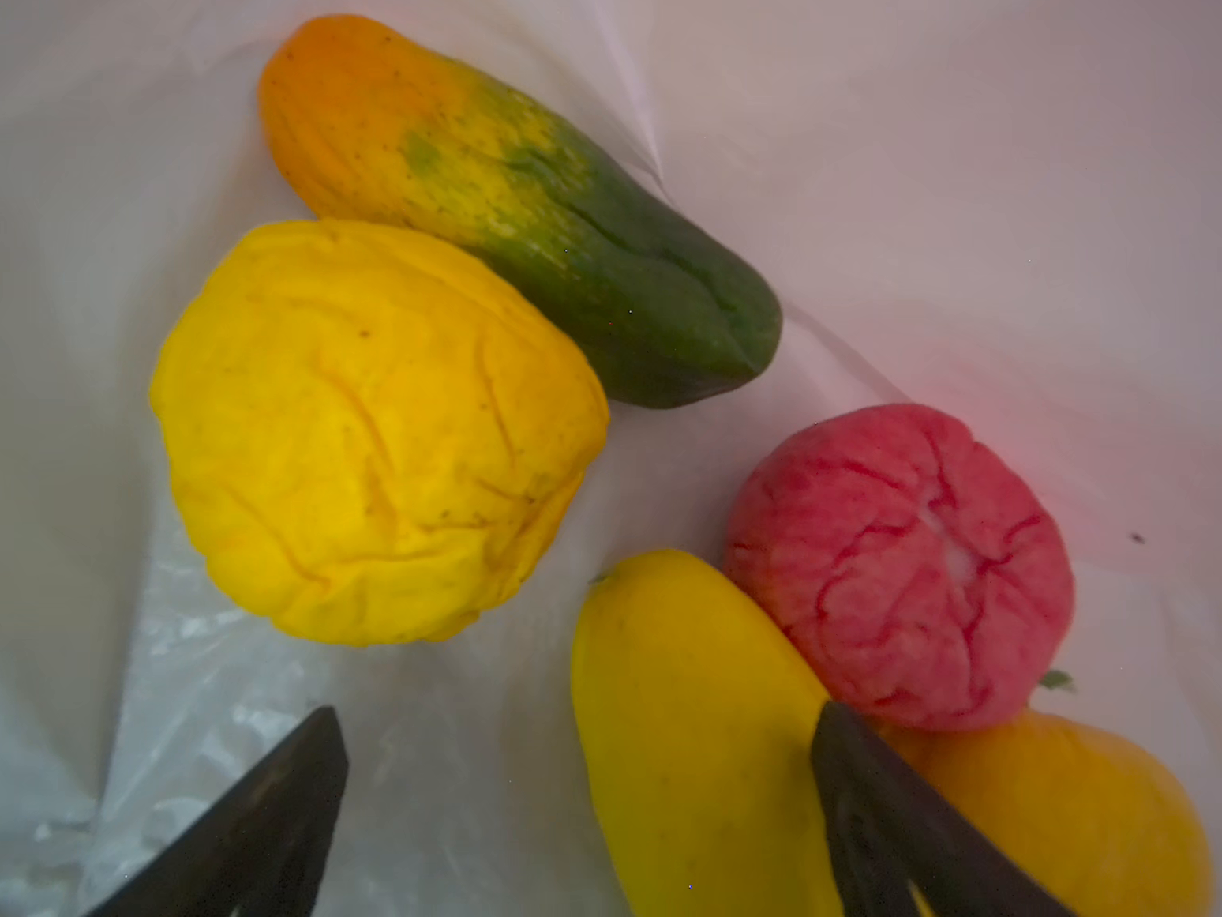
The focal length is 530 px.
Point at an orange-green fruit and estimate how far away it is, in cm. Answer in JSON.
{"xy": [404, 141], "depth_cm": 10.7}
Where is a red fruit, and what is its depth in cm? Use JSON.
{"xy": [898, 556], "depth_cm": 11.4}
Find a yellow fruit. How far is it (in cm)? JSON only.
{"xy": [383, 411], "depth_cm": 7.1}
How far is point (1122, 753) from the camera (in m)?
0.110
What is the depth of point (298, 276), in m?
0.076
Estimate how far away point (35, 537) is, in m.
0.106
